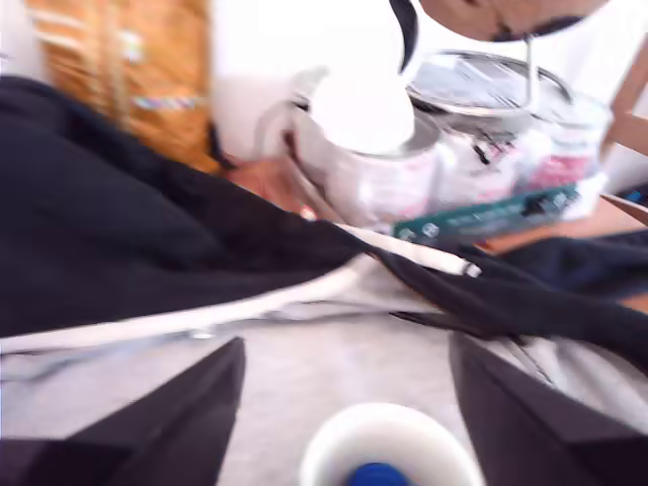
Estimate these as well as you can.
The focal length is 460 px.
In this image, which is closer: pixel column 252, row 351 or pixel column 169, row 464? pixel column 169, row 464
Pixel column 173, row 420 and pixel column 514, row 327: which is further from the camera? pixel column 514, row 327
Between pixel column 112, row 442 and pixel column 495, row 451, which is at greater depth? pixel column 495, row 451
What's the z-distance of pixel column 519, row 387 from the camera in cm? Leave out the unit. 9.6
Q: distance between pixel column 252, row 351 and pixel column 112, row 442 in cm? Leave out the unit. 25.8
